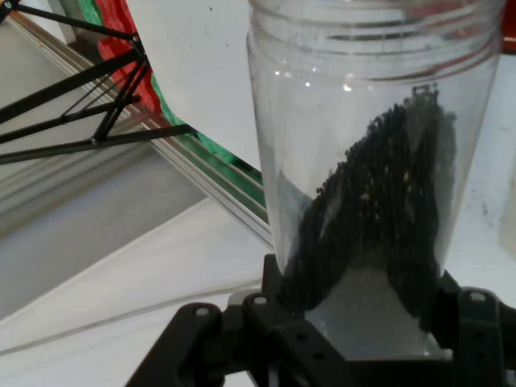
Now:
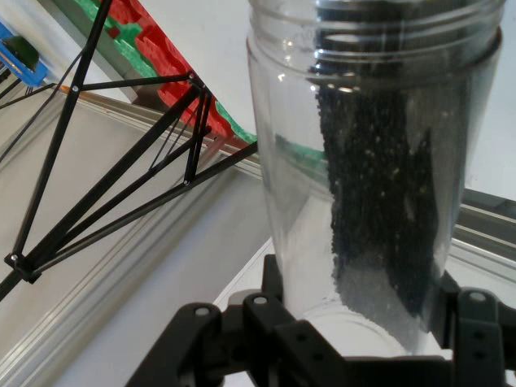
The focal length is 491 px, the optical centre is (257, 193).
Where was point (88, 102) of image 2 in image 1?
[22, 27]
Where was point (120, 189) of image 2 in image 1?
[23, 125]
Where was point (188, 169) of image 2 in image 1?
[99, 130]
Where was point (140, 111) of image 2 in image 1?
[73, 56]
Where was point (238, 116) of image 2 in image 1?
[169, 95]
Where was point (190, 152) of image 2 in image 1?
[107, 115]
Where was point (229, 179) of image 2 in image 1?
[145, 154]
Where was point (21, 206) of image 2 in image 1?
out of view
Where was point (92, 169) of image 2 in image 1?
[1, 96]
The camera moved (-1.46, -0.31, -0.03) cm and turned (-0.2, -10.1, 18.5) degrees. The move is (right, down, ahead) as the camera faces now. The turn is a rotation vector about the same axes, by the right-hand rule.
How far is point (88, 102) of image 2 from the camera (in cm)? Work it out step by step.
Same point in image 1: (22, 27)
Lens distortion: small
Corrected for the turn = (22, 27) rotated by (0.2, 10.1, -18.5) degrees = (83, 101)
Shift in x = 83 − 88 = -5 px, too small to triangulate
Depth ≈ 192.7 cm
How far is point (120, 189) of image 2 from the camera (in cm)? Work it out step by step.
Same point in image 1: (23, 125)
Lens distortion: small
Corrected for the turn = (23, 125) rotated by (0.2, 10.1, -18.5) degrees = (112, 187)
Shift in x = 112 − 120 = -8 px, too small to triangulate
Depth ≈ 132.7 cm
